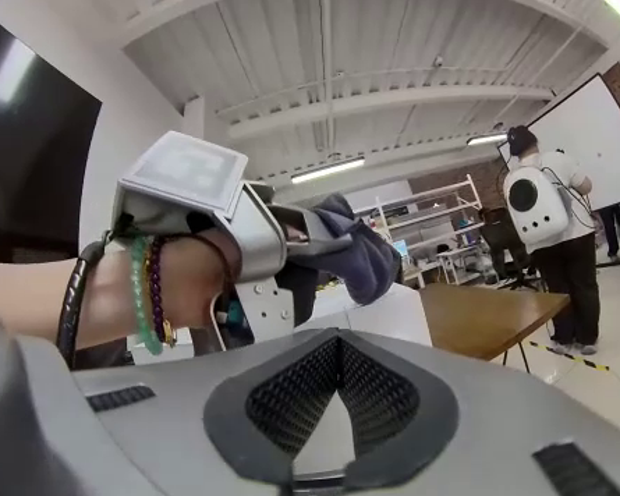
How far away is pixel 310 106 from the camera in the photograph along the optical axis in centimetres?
215.3

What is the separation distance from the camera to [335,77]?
176.6cm

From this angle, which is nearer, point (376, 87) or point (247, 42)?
point (247, 42)

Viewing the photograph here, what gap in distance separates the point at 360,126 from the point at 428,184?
247.2 centimetres

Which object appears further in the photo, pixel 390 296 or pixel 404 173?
pixel 404 173

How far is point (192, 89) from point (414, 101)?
253.9 centimetres

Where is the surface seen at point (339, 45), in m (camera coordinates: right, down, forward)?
(0.210, -1.840, 1.394)

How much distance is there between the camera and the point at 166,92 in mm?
1510

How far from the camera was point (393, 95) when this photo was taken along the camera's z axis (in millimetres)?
2043

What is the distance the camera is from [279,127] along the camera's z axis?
87.84 inches

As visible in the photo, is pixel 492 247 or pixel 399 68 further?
pixel 492 247

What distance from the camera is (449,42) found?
130.1 centimetres

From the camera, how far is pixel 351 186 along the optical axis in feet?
13.119

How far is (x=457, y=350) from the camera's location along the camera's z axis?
1.655ft

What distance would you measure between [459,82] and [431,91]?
53.2 cm

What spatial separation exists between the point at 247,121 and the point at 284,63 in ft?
2.876

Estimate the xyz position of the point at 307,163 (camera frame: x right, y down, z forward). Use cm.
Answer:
(-7.4, -151.7, 362.0)

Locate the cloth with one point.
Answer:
(358, 245)
